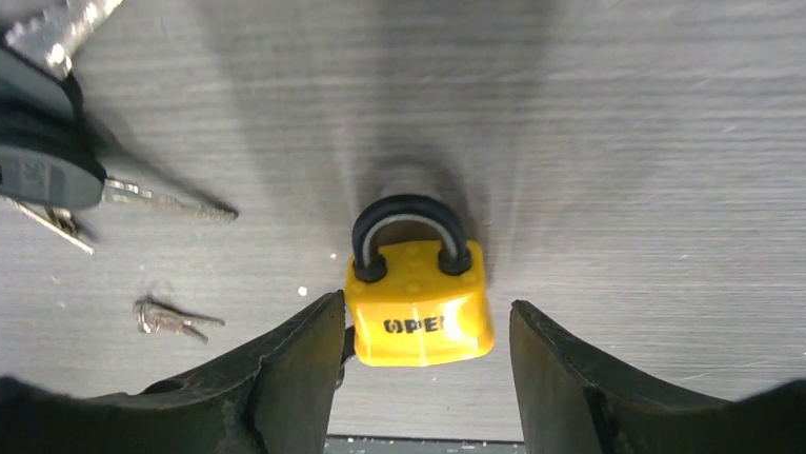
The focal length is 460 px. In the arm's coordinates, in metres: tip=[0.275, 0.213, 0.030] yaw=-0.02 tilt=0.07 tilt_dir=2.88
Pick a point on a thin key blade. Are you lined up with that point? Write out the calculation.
Thin key blade: pixel (45, 37)
Spot straight below the gripper: (424, 305)
Error right in the picture ≈ -0.086 m
Error up in the picture ≈ 0.078 m
Picture right, in the arm's axes = (cos(yaw), sin(yaw)) = (cos(-0.02), sin(-0.02)) = (1.000, -0.020)
Picture up, in the arm's axes = (-sin(yaw), cos(yaw)) = (0.020, 1.000)
Move = error right × picture right + error up × picture up = -0.086 × (1.000, -0.020) + 0.078 × (0.020, 1.000) = (-0.084, 0.080) m
New position = tip + move = (0.275, 0.213) + (-0.084, 0.080) = (0.191, 0.293) m
Distance to move = √((-0.084)² + 0.080²) = 0.116 m
Lined up (within 0.02 m)? 0.116 ≥ 0.02, so no
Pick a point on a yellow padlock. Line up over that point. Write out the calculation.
Yellow padlock: pixel (417, 281)
Spot straight below the gripper: (424, 305)
Error right in the picture ≈ -0.002 m
Error up in the picture ≈ 0.012 m
Picture right, in the arm's axes = (cos(yaw), sin(yaw)) = (cos(-0.02), sin(-0.02)) = (1.000, -0.020)
Picture up, in the arm's axes = (-sin(yaw), cos(yaw)) = (0.020, 1.000)
Move = error right × picture right + error up × picture up = -0.002 × (1.000, -0.020) + 0.012 × (0.020, 1.000) = (-0.002, 0.012) m
New position = tip + move = (0.275, 0.213) + (-0.002, 0.012) = (0.273, 0.225) m
Distance to move = √((-0.002)² + 0.012²) = 0.012 m
Lined up before moving (within 0.02 m)? 0.012 < 0.02, so yes
